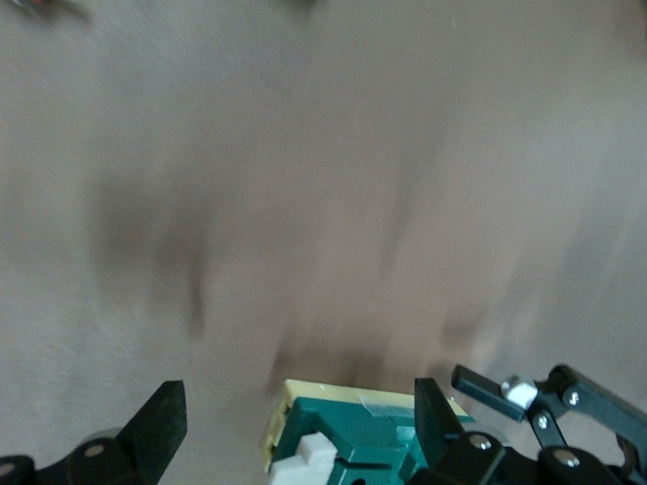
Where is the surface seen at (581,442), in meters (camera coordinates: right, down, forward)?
(0.208, 0.161, 0.316)

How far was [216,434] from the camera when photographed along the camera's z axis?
0.195 m

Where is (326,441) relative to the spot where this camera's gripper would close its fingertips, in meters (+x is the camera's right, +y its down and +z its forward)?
(0.011, 0.026, 0.006)

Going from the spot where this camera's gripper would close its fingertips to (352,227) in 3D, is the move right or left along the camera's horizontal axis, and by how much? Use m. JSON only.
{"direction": "right", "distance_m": 0.024}

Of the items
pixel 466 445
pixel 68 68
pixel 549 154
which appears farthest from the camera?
pixel 549 154

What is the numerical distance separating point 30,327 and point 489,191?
0.742ft

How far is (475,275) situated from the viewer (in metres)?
0.230

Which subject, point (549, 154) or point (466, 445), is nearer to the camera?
point (466, 445)

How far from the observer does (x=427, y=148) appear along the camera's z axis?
0.196 m

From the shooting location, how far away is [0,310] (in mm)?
147

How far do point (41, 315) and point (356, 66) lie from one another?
166 millimetres

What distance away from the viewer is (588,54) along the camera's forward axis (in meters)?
0.218

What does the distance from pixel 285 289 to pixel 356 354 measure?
0.191 ft

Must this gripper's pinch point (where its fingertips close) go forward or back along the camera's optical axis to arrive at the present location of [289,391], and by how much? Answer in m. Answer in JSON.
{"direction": "forward", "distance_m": 0.031}

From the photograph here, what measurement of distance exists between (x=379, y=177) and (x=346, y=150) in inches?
0.88

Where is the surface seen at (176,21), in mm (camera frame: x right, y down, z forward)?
(-55, -82, 143)

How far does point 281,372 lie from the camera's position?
0.199m

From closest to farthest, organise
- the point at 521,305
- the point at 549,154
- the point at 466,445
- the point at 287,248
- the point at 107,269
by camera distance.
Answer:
1. the point at 466,445
2. the point at 107,269
3. the point at 287,248
4. the point at 549,154
5. the point at 521,305

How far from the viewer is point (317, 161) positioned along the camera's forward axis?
177 mm

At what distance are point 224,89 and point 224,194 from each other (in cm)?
4.2

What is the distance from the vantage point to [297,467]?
6.39 inches

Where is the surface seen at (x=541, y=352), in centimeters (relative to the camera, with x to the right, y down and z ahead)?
(15.0, 7.5, 27.1)

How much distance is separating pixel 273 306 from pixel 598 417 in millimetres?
158

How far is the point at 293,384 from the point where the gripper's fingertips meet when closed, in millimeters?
38

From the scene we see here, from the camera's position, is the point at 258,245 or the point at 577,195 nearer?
the point at 258,245

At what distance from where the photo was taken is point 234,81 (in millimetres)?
156

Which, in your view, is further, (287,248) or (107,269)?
(287,248)
